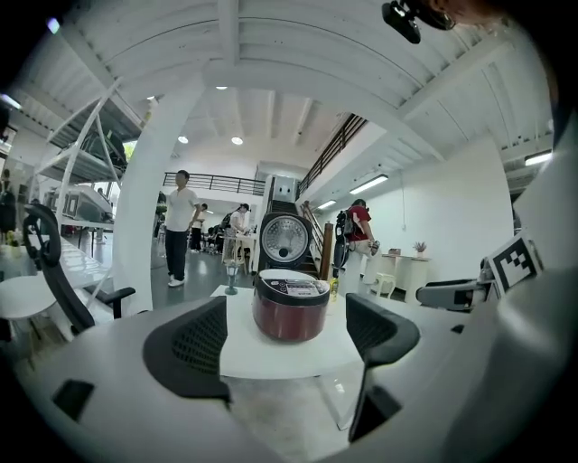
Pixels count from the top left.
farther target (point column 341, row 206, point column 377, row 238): point column 341, row 206
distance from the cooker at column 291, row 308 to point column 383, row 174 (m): 2.98
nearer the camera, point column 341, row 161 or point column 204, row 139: point column 341, row 161
